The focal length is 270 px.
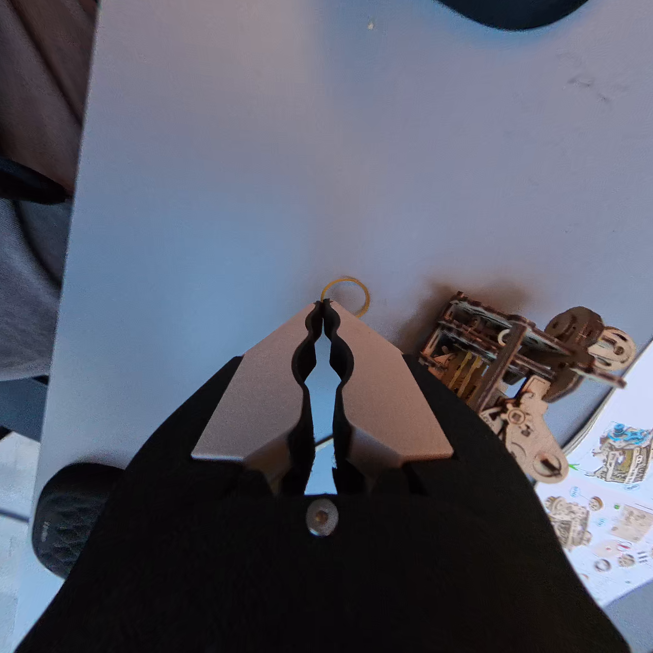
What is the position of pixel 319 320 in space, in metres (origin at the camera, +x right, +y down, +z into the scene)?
(-0.003, -0.003, 0.130)

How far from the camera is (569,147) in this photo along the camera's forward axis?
0.438 ft

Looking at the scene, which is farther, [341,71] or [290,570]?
[341,71]

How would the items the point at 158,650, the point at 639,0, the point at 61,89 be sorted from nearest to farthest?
the point at 158,650, the point at 639,0, the point at 61,89

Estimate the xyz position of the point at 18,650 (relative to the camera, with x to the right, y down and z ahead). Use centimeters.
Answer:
(-4.5, 4.7, 4.0)

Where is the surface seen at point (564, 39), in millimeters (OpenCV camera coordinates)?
(104, -125, 120)

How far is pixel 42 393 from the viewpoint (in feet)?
1.100

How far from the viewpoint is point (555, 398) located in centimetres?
11.3

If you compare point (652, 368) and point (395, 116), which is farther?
point (652, 368)

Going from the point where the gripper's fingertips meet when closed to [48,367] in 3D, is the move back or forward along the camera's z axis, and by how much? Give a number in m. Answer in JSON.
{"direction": "forward", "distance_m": 0.070}

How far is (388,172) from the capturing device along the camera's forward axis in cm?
14.0

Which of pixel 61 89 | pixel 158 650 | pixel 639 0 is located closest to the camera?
pixel 158 650

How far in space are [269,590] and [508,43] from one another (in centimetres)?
20.4

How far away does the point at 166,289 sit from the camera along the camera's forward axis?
165 mm

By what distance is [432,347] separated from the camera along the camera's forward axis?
155 mm

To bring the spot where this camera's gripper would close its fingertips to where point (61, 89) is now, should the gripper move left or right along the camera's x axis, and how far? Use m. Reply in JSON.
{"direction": "left", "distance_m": 0.151}

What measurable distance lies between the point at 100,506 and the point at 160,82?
0.888 feet

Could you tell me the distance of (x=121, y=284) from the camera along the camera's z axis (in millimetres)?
164

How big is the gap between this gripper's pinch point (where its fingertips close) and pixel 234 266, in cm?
5.6

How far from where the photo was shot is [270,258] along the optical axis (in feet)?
0.514

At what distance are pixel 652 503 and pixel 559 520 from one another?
0.067 m

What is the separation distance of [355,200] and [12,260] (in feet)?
0.677

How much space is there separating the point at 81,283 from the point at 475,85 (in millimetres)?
236

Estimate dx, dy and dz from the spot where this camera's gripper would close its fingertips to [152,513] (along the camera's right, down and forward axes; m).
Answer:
(-0.033, 0.050, -0.099)

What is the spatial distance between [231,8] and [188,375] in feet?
0.628

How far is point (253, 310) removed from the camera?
168mm

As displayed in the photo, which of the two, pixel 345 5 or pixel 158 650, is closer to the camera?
pixel 158 650
